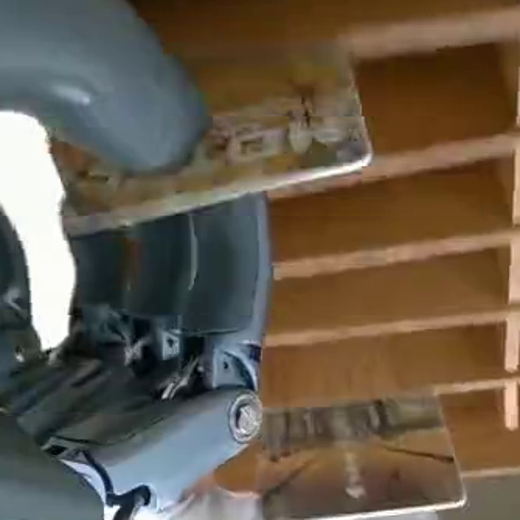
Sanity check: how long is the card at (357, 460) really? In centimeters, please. 5.4
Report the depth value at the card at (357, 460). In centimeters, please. 18.6
